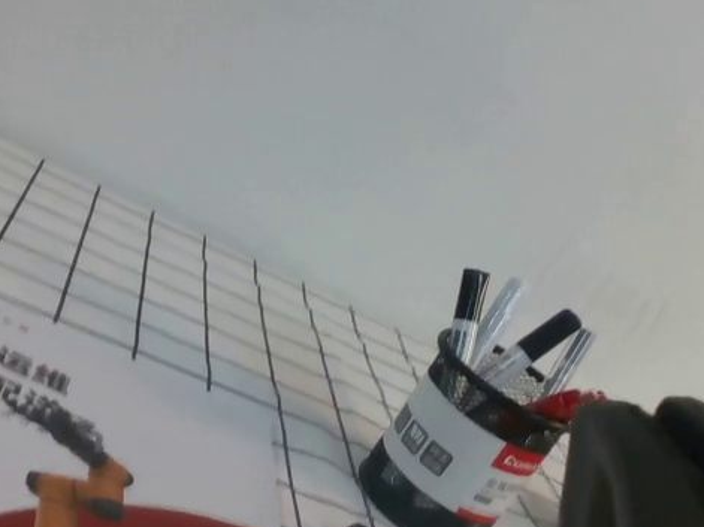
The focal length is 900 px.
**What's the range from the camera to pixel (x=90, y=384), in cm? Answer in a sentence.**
Looking through the camera, pixel (x=90, y=384) is about 44.9 cm away.

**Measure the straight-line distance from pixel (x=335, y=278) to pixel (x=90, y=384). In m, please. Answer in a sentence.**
Measured point to point, pixel (x=335, y=278) and pixel (x=90, y=384) are 0.378 m apart.

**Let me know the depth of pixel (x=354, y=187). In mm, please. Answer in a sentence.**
Pixel (x=354, y=187) is at a depth of 774 mm.

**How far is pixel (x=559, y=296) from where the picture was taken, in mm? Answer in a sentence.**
Along the camera's viewing axis, pixel (x=559, y=296) is 843 mm out.

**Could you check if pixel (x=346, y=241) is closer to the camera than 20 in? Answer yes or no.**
No

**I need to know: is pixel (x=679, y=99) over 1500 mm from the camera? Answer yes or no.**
No

